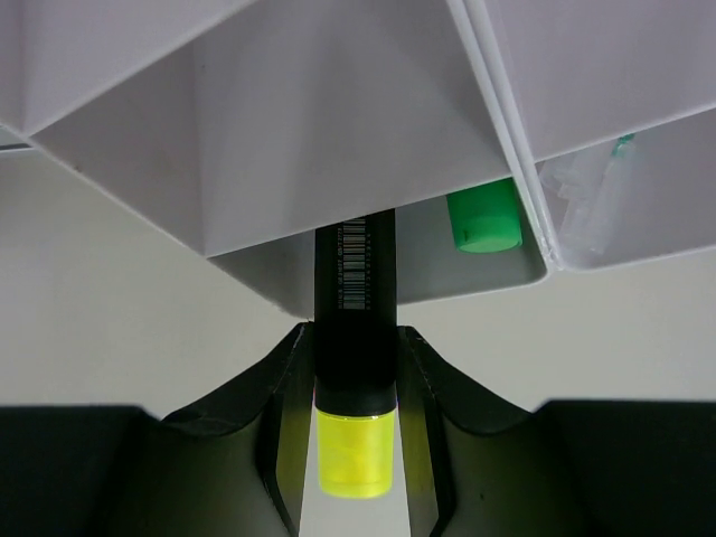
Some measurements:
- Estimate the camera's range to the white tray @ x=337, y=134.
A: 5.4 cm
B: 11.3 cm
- B
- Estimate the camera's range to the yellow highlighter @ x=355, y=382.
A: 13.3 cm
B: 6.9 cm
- A
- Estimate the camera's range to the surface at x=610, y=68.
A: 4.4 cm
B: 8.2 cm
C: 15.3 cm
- B
